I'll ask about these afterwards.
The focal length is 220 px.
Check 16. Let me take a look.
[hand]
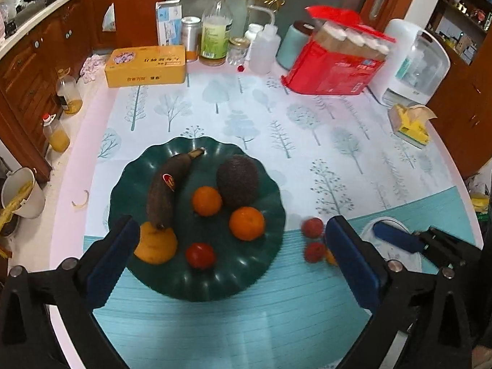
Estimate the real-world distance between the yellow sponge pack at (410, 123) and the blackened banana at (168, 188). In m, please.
Somewhere around 0.64 m.
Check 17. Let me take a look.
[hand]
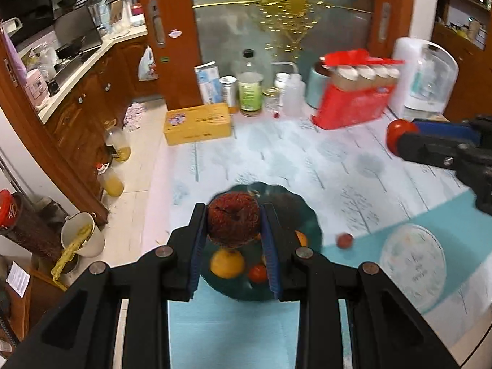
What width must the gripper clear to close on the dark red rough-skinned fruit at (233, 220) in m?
Approximately 0.03 m.
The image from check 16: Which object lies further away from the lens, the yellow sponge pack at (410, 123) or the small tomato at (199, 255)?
My answer is the yellow sponge pack.
